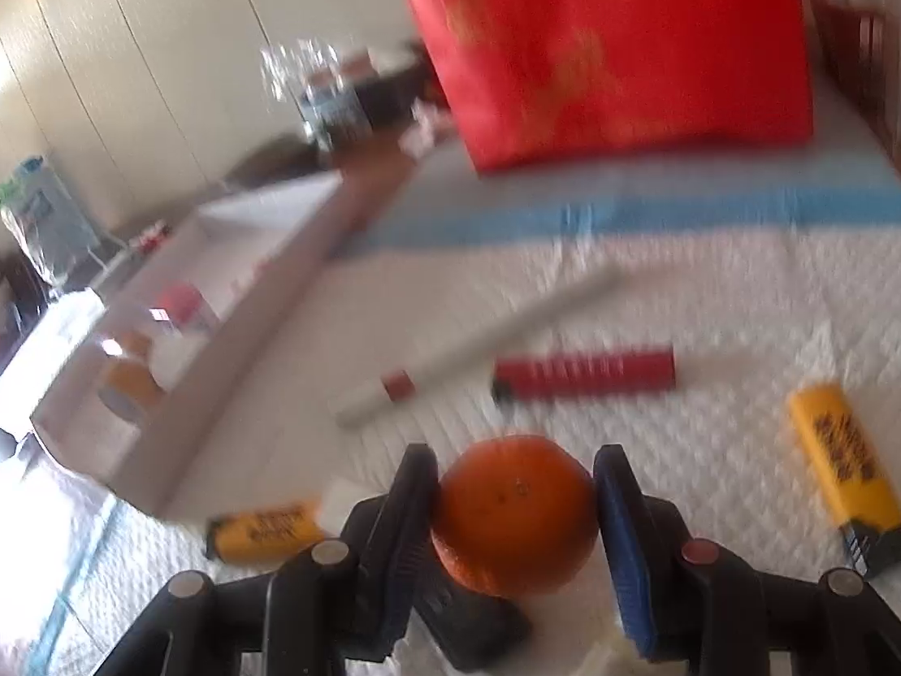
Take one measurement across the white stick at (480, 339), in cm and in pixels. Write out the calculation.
Actual size ~ 16.0 cm
Edges: (334, 418), (616, 267)
Apparent size = sqrt((616 - 334)**2 + (418 - 267)**2) = 320 px
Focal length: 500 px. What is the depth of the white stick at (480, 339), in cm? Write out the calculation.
Distance = focal length * actual size / apparent size = 500 * 16.0 / 320 = 25.0 cm
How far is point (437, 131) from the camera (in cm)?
47.8
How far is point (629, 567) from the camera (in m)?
0.074
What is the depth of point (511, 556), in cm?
9.1
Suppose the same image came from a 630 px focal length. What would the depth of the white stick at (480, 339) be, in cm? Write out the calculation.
Distance = focal length * actual size / apparent size = 630 * 16.0 / 320 = 31.5 cm
